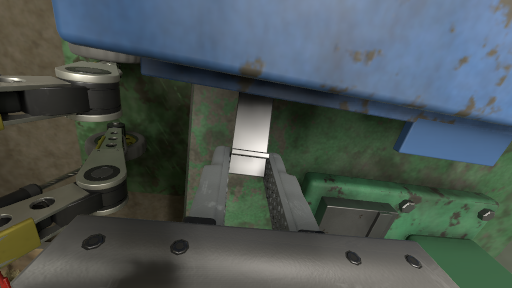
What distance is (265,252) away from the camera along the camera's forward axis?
57 mm

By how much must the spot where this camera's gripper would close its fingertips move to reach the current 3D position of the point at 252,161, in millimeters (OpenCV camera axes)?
(4, 0, -10)

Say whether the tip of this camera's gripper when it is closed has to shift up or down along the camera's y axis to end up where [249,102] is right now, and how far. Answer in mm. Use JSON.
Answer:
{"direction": "up", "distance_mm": 43}

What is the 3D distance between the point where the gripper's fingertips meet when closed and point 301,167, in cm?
14.8

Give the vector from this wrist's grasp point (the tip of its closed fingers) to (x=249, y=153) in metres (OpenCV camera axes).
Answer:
(0.003, -0.007, -0.019)

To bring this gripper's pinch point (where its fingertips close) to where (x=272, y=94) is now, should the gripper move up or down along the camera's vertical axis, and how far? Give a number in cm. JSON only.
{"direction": "up", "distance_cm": 3.8}

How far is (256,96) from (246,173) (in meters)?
0.056

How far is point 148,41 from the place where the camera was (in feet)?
0.234

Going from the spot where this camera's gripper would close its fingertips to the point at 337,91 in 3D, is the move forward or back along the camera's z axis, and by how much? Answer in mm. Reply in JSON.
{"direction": "back", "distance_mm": 67}

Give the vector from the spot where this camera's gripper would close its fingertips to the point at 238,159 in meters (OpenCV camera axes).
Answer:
(-0.005, -0.002, -0.011)

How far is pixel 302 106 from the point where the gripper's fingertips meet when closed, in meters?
0.127

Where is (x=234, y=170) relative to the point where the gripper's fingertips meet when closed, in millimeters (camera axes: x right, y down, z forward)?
(-8, 6, -12)

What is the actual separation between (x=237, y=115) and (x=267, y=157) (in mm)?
37

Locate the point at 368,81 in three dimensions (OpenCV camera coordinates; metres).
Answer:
(0.046, -0.026, 0.083)

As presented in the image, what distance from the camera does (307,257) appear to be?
0.058 m

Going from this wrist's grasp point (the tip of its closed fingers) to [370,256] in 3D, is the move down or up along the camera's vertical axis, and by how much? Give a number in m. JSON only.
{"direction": "down", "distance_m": 0.022}

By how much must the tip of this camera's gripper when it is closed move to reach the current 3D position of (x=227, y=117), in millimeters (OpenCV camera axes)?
(-27, -45, 92)

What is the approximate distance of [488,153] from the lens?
126mm

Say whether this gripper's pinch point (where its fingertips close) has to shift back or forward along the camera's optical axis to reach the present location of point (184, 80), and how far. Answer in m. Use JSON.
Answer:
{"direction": "back", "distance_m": 0.057}

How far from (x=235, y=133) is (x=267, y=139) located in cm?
2.3
